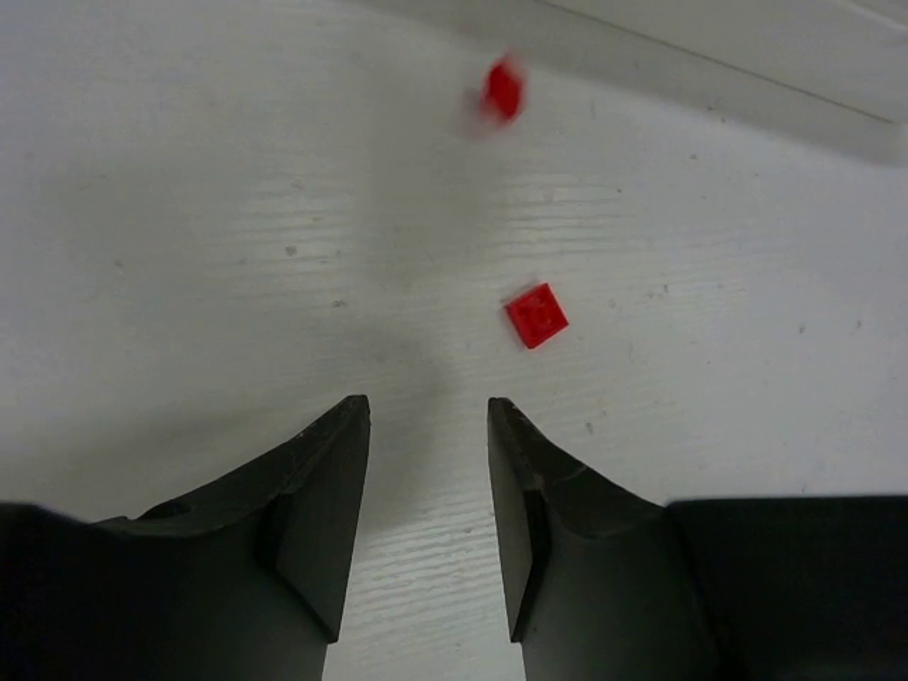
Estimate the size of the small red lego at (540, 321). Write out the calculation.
Actual span ≈ 1.6 cm
Edges: (525, 294), (549, 337)
Span in pixels = √((549 − 525)² + (337 − 294)²) = 49 px
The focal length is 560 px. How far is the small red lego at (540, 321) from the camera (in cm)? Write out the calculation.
Distance = focal length × actual span / span in pixels = 560 × 1.6 / 49 = 18.3 cm
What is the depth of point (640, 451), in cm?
19.6
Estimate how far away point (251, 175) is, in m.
0.15
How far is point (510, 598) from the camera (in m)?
0.11
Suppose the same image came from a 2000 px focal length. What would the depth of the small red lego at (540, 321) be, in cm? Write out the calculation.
Distance = focal length × actual span / span in pixels = 2000 × 1.6 / 49 = 65.3 cm
